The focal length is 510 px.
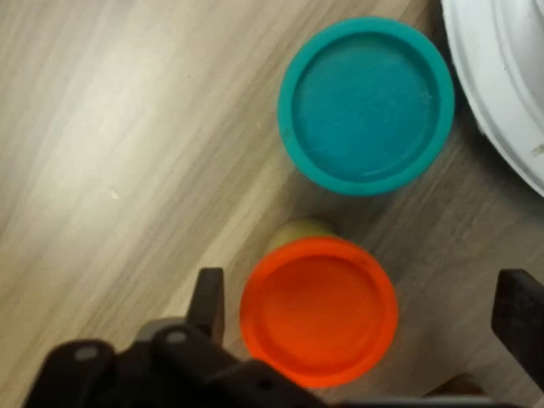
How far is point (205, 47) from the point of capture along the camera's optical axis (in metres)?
0.195

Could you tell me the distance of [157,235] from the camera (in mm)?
213

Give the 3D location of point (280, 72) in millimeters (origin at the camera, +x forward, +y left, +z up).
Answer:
(198, -3, 51)

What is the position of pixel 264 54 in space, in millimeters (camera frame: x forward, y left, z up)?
(196, 3, 57)

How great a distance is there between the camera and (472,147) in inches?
8.03

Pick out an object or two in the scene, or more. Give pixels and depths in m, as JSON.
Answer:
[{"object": "teal-lidded tub", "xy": [366, 107], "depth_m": 0.152}, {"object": "orange-lidded tub", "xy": [319, 312], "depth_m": 0.164}]

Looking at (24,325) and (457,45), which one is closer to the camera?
(457,45)

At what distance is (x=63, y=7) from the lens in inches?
7.57

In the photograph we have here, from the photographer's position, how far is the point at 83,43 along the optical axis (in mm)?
195

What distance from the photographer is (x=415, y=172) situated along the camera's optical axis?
0.494ft

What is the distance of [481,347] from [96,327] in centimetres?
17.2

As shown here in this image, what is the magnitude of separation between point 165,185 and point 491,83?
12.9cm

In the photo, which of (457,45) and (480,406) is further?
(457,45)

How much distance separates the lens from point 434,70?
14.4 centimetres

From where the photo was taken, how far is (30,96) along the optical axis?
0.656 feet

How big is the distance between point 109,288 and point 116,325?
0.018 m

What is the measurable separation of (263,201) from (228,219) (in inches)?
0.64
